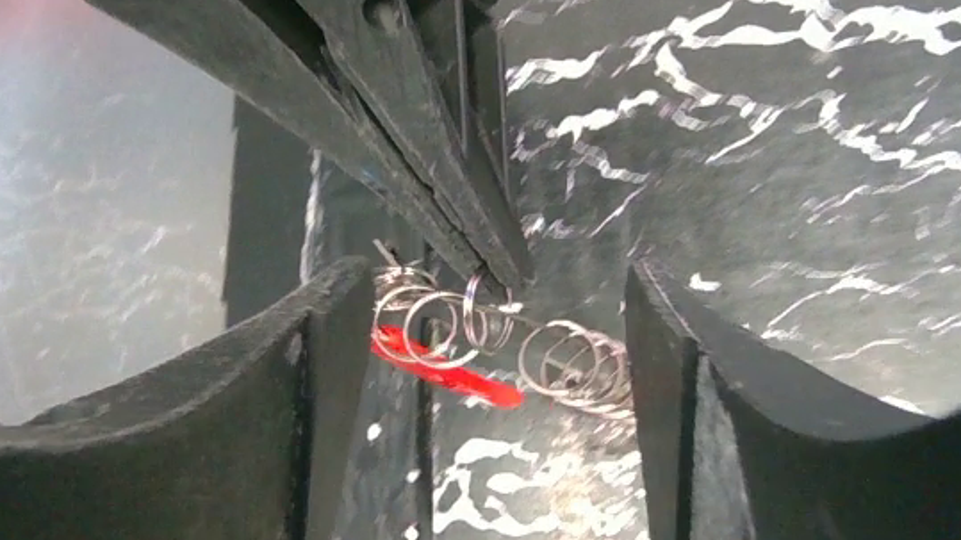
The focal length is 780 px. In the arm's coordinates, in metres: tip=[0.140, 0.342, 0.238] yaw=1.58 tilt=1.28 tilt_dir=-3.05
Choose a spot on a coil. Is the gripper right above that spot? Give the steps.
Coil: pixel (569, 357)
Where the gripper would land: (657, 406)
Gap right in the picture ≈ -0.040 m
Gap up in the picture ≈ 0.024 m
Picture right, in the arm's axes = (cos(yaw), sin(yaw)) = (cos(1.58), sin(1.58)) = (-0.009, 1.000)
Picture up, in the arm's axes = (-sin(yaw), cos(yaw)) = (-1.000, -0.009)
Move = gap right × picture right + gap up × picture up = -0.040 × (-0.009, 1.000) + 0.024 × (-1.000, -0.009) = (-0.024, -0.040) m
New position = tip + move = (0.140, 0.342) + (-0.024, -0.040) = (0.116, 0.302) m
Distance to move = √((-0.024)² + (-0.040)²) = 0.047 m
Lined up (within 0.02 m)? 0.047 ≥ 0.02, so no
